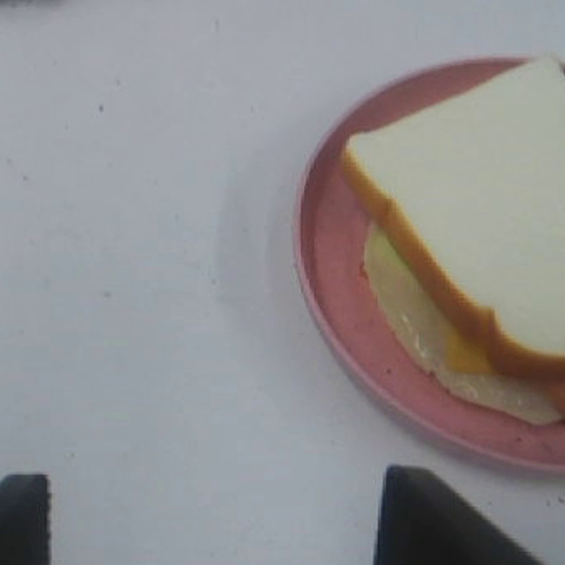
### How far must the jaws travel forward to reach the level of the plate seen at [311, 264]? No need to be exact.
About 26cm.

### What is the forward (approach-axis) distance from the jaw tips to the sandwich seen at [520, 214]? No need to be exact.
About 22cm.

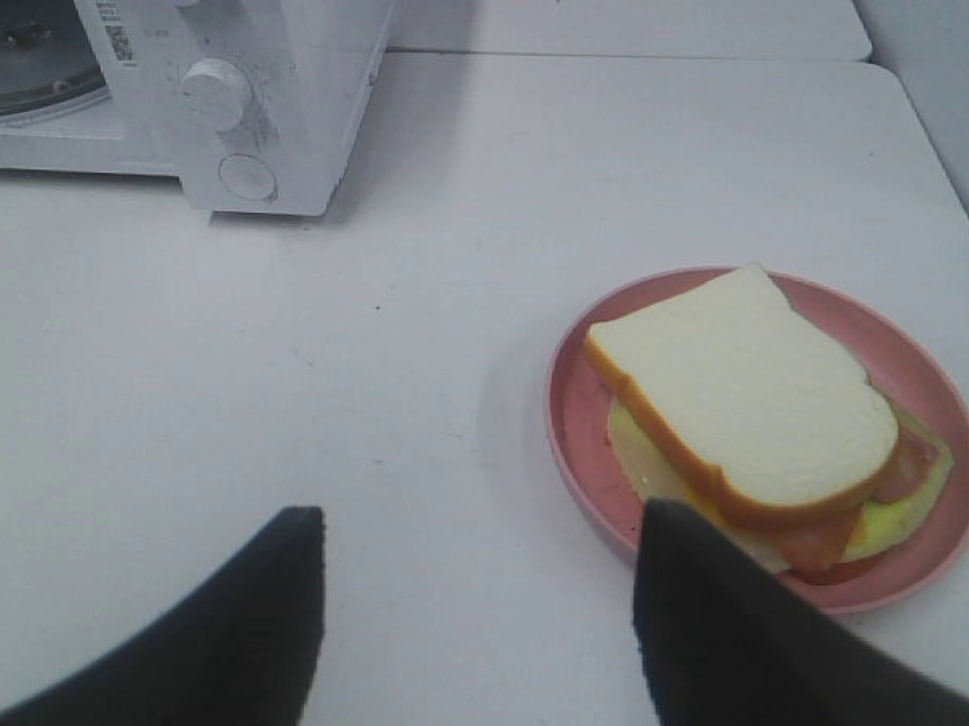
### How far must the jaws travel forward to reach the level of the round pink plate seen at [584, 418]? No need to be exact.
About 27cm.

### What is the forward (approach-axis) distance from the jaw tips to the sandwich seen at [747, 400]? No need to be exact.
About 23cm.

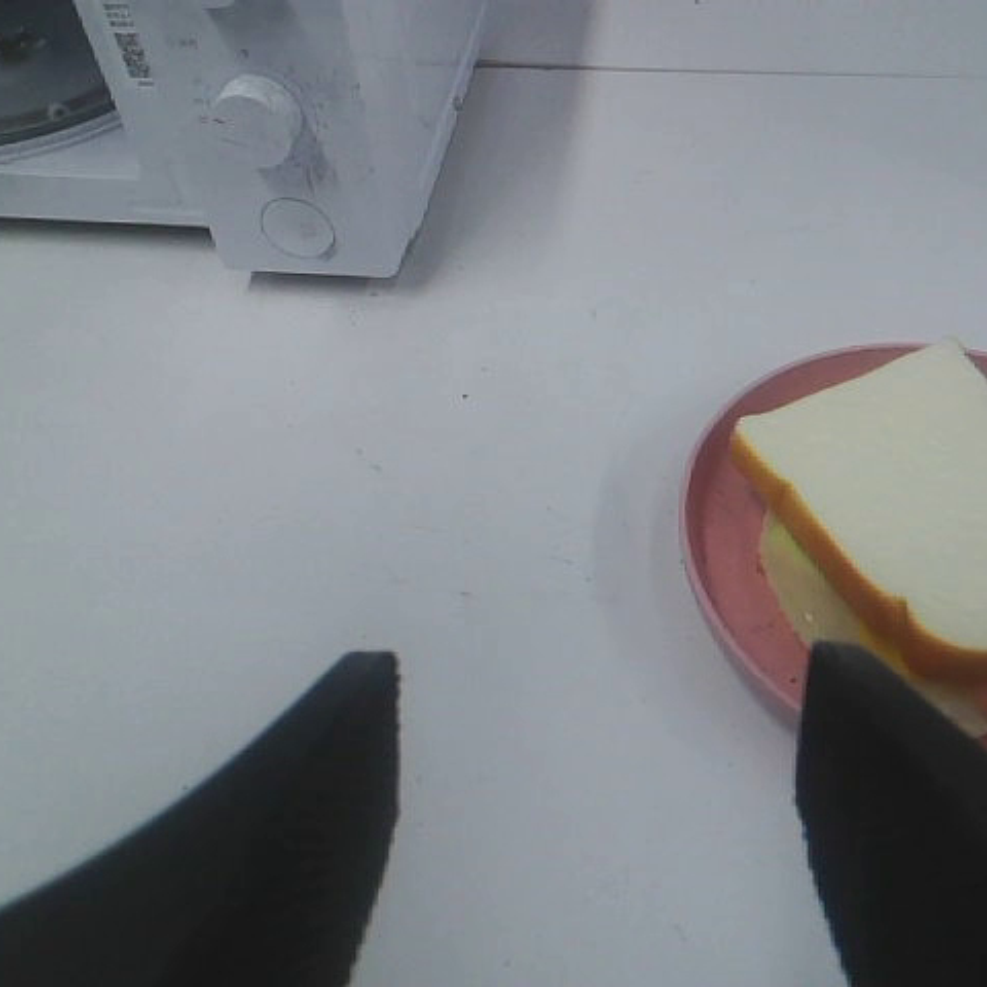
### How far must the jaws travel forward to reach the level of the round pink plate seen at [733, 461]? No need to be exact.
About 28cm.

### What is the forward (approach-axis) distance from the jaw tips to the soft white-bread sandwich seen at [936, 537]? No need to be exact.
About 22cm.

